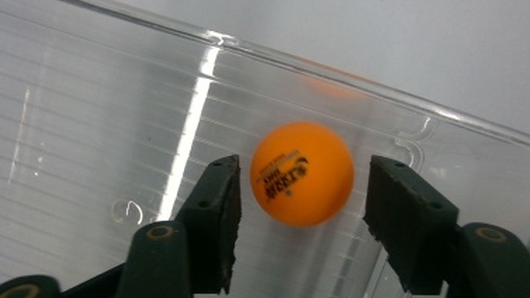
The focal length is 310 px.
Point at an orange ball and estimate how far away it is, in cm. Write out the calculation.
Position in the image: (301, 170)
Endpoints: (250, 174), (353, 174)
Size in pixels = 353 - 250 = 103 px
Actual size ≈ 3.2 cm
Depth = focal length × actual size / size in pixels = 310 × 3.2 / 103 = 9.6 cm
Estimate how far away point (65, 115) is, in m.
0.158
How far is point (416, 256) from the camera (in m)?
0.071
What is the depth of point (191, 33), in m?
0.150
